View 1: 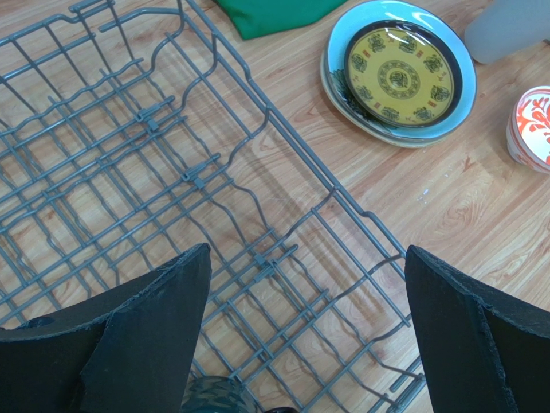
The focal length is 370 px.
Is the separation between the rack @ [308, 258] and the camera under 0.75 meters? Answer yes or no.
Yes.
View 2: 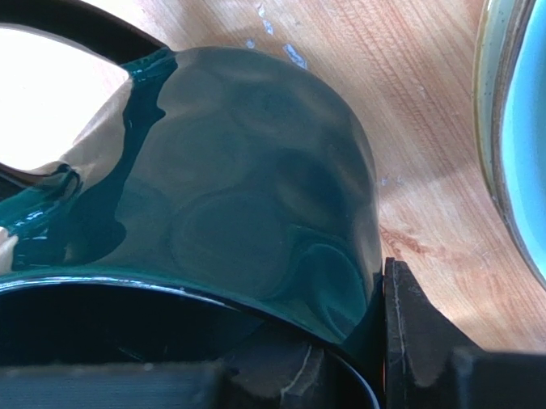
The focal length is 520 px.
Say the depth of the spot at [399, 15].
0.136 meters.
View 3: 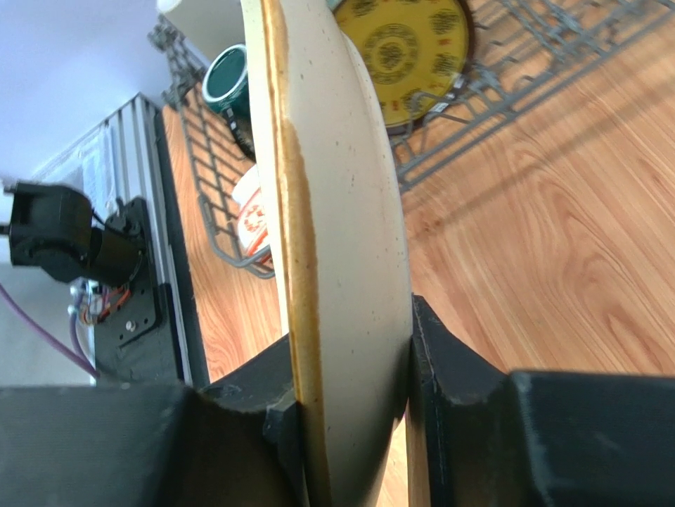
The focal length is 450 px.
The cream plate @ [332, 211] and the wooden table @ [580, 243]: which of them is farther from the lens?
The wooden table.
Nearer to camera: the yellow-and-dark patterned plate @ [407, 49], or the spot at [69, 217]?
The yellow-and-dark patterned plate @ [407, 49].
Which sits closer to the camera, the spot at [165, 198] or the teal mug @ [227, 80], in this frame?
The teal mug @ [227, 80].
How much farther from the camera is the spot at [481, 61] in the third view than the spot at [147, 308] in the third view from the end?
0.350 meters.
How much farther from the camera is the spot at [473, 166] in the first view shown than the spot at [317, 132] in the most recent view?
0.376 meters.
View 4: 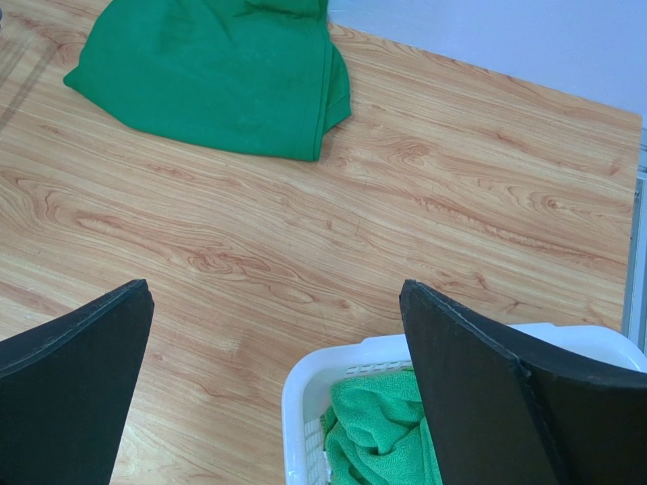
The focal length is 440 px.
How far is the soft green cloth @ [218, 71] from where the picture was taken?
0.469 meters.
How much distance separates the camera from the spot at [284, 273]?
0.432 meters.
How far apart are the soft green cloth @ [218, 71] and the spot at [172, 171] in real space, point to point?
0.122 meters.
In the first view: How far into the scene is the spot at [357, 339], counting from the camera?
0.383 meters.
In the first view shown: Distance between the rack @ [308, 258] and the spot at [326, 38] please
0.293 meters.
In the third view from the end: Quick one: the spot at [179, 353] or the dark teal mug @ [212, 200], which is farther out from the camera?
The spot at [179, 353].
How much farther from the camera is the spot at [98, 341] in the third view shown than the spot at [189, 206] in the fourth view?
0.130 meters.
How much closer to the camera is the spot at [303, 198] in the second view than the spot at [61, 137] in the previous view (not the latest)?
0.668 meters.
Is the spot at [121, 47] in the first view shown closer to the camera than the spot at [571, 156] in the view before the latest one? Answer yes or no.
No.
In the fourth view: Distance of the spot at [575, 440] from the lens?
0.067 meters.
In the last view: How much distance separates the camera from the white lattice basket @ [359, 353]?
0.312 meters.
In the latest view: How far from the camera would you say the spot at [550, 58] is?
0.509 meters.
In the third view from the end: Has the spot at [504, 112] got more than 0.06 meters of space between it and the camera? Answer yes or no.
Yes.
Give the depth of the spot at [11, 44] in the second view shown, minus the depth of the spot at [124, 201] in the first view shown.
-0.229 meters.
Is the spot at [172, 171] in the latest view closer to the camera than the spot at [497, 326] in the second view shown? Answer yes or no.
No.
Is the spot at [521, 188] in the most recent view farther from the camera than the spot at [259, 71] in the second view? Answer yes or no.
Yes.
